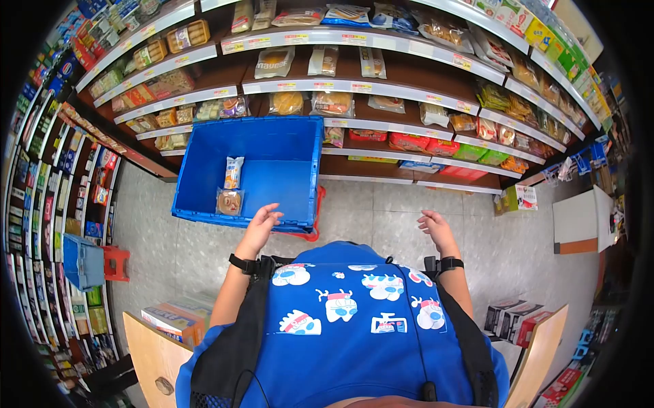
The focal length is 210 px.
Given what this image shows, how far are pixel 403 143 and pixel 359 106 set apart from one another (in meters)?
0.329

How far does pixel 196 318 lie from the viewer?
0.870 m

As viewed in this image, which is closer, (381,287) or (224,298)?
(381,287)

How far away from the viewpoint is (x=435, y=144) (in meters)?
0.916

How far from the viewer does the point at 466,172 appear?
1.166 metres

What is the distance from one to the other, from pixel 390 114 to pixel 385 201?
0.747 m

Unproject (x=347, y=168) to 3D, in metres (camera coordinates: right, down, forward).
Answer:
(0.174, -0.222, 1.340)

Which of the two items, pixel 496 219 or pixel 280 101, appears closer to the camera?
pixel 280 101

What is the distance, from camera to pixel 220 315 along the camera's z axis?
0.380 metres

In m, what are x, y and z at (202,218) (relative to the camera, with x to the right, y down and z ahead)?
(-0.436, 0.055, 0.680)

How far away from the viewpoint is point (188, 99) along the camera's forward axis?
24.52 inches

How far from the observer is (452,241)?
1.487 ft

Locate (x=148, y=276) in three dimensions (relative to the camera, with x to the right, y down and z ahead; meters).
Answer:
(-1.675, 0.713, 1.413)

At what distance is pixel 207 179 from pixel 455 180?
161.6cm

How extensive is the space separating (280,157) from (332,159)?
0.373 meters

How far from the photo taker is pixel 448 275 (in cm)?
41.7

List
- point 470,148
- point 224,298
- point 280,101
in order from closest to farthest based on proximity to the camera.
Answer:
1. point 224,298
2. point 280,101
3. point 470,148

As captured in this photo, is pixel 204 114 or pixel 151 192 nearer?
pixel 204 114

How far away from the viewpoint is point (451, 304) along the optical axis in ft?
0.777

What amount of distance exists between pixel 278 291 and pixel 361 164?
119.6 centimetres

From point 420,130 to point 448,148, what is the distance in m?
0.268

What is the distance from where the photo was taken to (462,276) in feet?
1.314

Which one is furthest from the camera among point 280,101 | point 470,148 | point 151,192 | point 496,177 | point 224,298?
point 151,192
